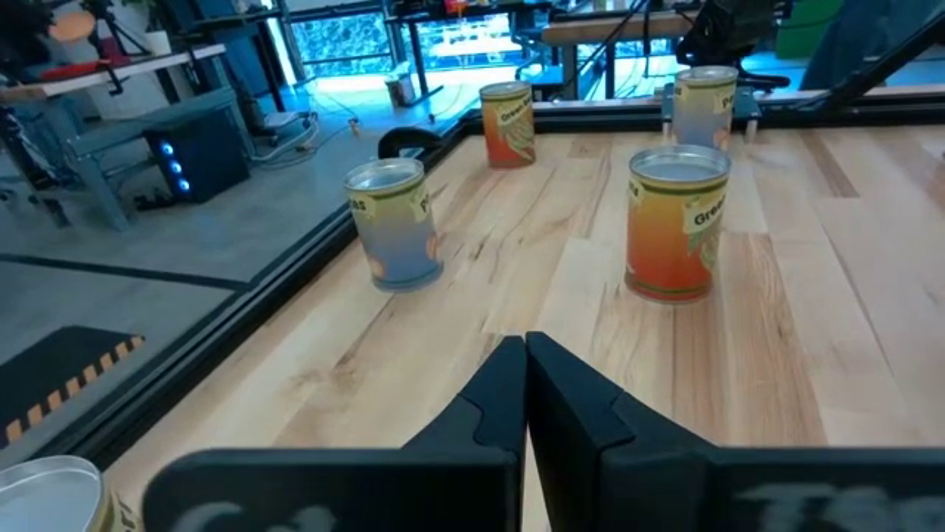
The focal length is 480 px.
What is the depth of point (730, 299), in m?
0.355
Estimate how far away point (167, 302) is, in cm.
203.1
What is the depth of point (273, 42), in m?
4.276
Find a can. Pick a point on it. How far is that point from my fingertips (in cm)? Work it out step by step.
Where the fingertips would meet: at (521, 354), depth ≈ 11.0 cm
Can: at (677, 172), depth ≈ 32.0 cm
Ahead = object depth - fingertip depth = 32.0 - 11.0 = 21.0 cm
Right of the fingertips ≈ 12.4 cm
Down from the fingertips ≈ -8.5 cm
Total distance = √(ahead² + right² + down²) = √(21.0² + 12.4² + (-8.5)²) = 25.8 cm
